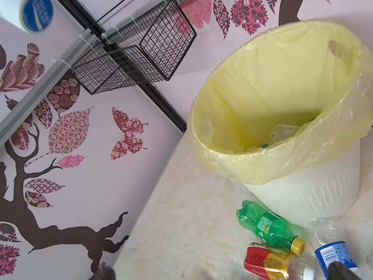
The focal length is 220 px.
### What's the distance from my viewpoint to the green bottle at <268, 227>?
about 0.421 meters

### If I'm looking through this camera, how far away is the bin at <316, 188>?
about 0.302 meters

### What's the range from the camera to the red-label bottle at <271, 264>?
about 0.380 meters

### So how far is the red-label bottle at <271, 264> from the green bottle at <268, 227>?
about 0.066 meters

### Quick check: how far is the spot at pixel <39, 58> from the bin at <316, 188>?
about 0.752 meters

### How much more remote from the camera is the spot at pixel <138, 34> than the spot at pixel <304, 3>?
about 0.255 meters

